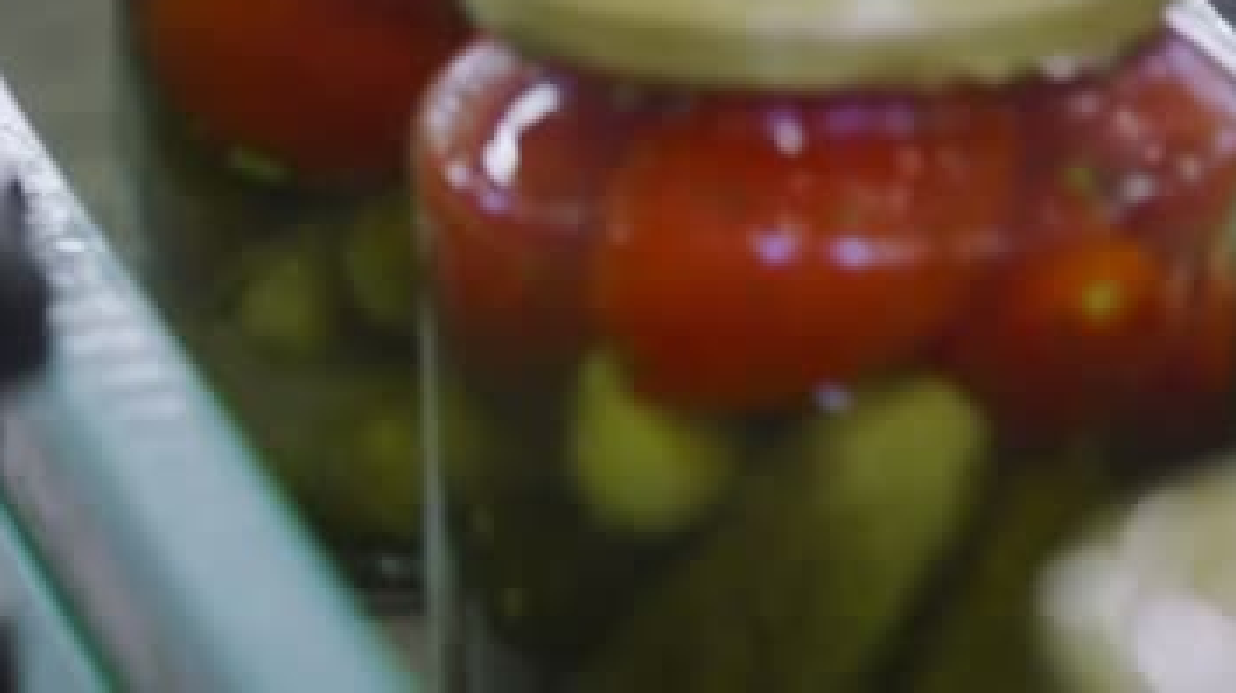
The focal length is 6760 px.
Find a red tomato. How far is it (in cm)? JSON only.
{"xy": [796, 243], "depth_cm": 75.1}
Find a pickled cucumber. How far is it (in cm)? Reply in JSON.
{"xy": [642, 456], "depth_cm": 76.8}
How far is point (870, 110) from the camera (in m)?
0.757
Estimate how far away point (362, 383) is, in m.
0.885
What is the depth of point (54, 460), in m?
0.800
